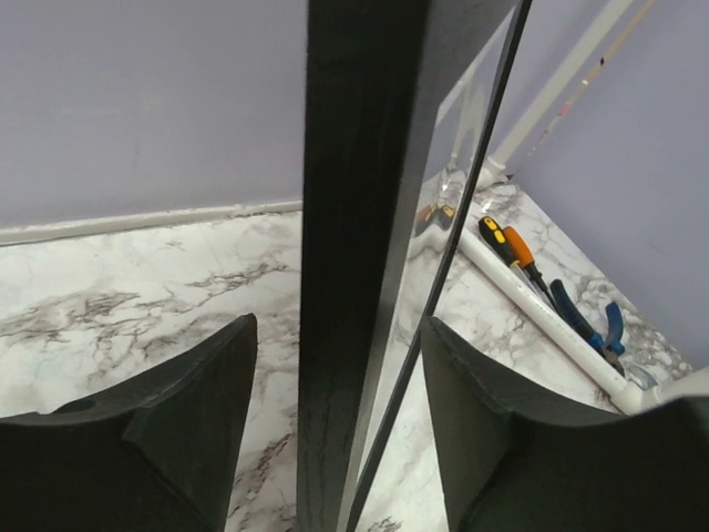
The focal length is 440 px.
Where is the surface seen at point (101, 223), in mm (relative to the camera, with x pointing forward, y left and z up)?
(395, 236, 44)

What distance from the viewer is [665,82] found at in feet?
2.05

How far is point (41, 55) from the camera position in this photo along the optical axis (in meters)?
0.28

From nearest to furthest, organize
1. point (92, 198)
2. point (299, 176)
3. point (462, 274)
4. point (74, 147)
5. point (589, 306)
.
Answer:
point (74, 147) < point (92, 198) < point (299, 176) < point (462, 274) < point (589, 306)

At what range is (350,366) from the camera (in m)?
0.09

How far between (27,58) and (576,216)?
0.77 metres

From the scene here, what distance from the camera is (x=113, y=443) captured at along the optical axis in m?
0.06

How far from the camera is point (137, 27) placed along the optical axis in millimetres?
298

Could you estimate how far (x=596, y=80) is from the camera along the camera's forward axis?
693mm

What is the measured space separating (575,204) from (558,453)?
0.80 m

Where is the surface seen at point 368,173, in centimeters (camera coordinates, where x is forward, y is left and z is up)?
(6.9, -0.2, 1.5)

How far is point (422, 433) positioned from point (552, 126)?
61.9cm

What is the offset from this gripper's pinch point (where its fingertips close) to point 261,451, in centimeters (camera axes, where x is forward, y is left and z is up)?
(17.3, 6.5, -11.5)

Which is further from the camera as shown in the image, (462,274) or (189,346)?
(462,274)

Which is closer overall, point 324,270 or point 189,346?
point 324,270

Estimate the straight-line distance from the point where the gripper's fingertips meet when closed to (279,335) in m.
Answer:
0.25

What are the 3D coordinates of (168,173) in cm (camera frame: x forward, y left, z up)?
(40.6, 17.8, 9.2)

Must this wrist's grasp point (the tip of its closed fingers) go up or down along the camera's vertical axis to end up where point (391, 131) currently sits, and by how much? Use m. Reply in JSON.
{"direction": "up", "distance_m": 0.039}

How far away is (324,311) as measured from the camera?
87mm

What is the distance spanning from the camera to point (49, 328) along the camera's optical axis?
318mm

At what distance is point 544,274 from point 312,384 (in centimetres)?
60.6

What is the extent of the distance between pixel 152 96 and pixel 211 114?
2.07 inches

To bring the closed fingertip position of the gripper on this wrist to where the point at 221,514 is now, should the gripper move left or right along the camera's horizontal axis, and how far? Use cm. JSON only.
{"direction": "left", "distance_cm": 2.8}

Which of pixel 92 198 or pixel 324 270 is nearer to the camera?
pixel 324 270

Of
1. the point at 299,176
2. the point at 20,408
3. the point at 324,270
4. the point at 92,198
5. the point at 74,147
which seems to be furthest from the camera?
the point at 299,176

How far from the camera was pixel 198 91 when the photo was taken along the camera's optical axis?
1.178 feet

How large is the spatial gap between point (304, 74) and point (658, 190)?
1.878ft
